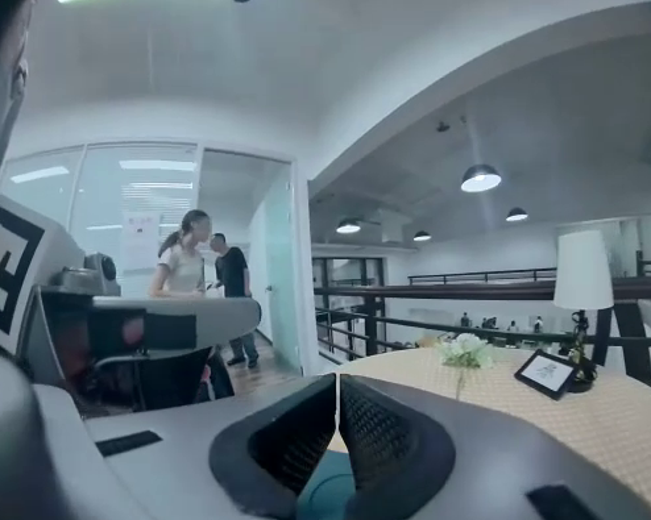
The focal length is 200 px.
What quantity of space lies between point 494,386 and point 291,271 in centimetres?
177.6

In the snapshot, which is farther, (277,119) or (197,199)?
(277,119)

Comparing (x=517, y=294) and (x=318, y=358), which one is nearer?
(x=517, y=294)

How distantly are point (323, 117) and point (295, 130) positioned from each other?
12.96 inches

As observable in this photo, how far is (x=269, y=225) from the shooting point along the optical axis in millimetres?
2513

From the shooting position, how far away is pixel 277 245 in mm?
2275

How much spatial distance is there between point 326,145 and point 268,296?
77.09 inches

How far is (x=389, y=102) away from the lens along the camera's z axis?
113.1 centimetres

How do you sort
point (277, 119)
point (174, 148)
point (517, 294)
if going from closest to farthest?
point (517, 294), point (174, 148), point (277, 119)

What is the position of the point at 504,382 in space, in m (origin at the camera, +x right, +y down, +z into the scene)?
(0.466, 0.313, 0.342)

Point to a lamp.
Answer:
(581, 278)

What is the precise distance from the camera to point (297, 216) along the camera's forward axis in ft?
6.32

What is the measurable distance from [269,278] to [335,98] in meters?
2.19

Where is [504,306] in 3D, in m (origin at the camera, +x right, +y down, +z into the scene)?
(4.591, 1.099, 3.881)

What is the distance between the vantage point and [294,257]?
1.89 metres

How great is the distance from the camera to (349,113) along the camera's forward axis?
1519mm

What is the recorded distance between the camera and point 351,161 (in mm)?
1708

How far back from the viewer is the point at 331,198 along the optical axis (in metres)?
4.79
